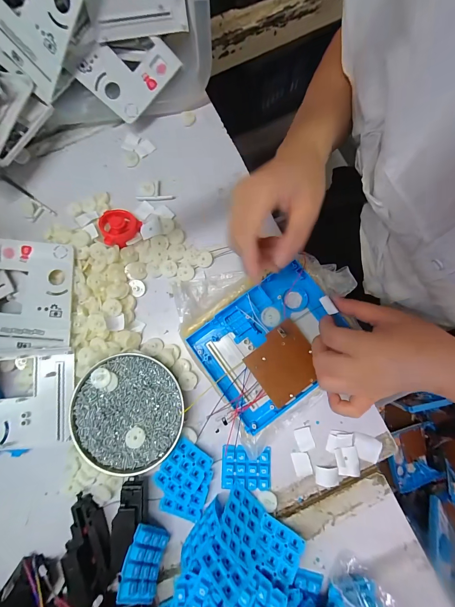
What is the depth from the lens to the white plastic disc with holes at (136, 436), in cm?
31.6
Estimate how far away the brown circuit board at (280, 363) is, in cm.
29.9
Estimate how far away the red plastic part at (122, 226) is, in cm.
35.3
